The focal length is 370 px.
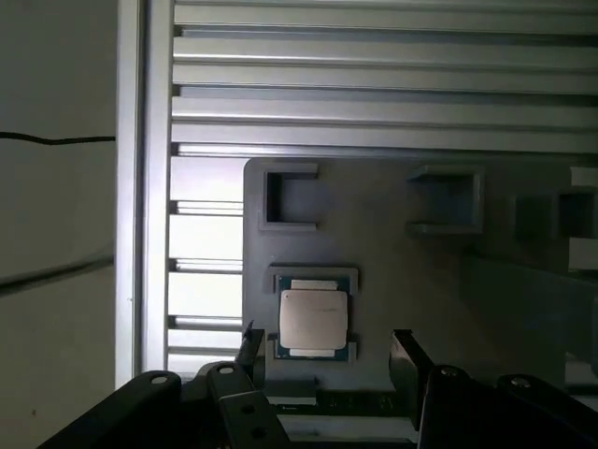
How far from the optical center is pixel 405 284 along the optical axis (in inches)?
9.66

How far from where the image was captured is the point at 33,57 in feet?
3.524

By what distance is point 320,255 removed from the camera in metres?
0.245

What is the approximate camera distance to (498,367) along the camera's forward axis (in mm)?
247

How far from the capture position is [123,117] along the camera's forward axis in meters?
0.249

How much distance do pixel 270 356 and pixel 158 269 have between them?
9.7 centimetres

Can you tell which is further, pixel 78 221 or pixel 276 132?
pixel 78 221

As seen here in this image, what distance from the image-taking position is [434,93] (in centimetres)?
24.8

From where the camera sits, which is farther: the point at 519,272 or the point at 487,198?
the point at 487,198

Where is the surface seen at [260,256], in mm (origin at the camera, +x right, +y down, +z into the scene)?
(-26, 18, 245)

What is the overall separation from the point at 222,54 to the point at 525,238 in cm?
23.1

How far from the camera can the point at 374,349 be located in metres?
0.247

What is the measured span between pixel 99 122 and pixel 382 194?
1.091m

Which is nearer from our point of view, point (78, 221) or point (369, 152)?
point (369, 152)

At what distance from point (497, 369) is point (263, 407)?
0.219 meters

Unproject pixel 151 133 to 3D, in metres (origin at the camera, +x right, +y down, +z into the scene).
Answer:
(-0.101, -0.065, 0.250)

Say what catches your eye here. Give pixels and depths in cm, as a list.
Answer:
- cpu (314, 318): 23.2 cm

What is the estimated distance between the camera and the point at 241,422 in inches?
3.26
